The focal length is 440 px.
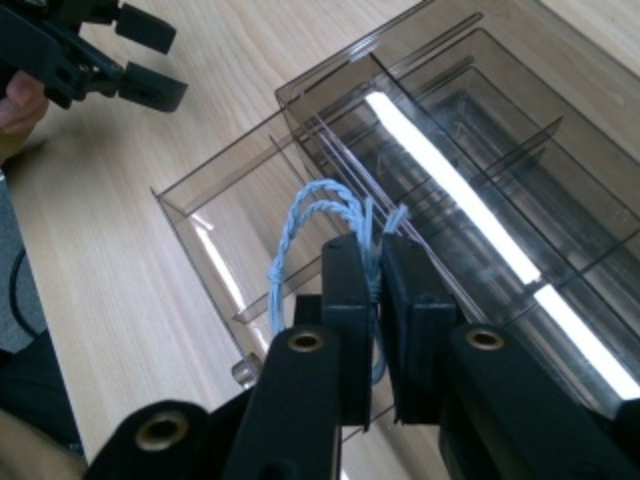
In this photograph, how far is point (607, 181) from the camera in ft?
0.791

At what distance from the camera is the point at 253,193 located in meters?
0.325

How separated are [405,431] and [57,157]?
0.349 meters

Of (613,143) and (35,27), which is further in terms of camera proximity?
(35,27)

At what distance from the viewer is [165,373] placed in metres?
0.291

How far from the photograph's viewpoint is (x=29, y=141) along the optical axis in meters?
0.386

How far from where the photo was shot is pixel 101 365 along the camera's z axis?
30.2cm

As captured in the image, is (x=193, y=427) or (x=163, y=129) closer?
(x=193, y=427)

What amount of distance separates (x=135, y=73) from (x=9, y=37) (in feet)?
0.220

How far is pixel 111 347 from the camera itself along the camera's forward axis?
0.305m

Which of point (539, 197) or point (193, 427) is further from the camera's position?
point (539, 197)

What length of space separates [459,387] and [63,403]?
0.416m

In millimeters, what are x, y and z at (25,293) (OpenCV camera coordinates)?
(-753, 135, 1128)

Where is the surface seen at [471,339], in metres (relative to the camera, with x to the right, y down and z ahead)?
(0.025, 0.016, 0.070)

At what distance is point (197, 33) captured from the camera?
392 mm

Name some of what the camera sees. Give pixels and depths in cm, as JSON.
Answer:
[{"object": "organizer", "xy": [531, 189], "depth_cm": 27.7}]

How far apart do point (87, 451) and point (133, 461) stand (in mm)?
287

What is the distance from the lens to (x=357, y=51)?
0.734 feet
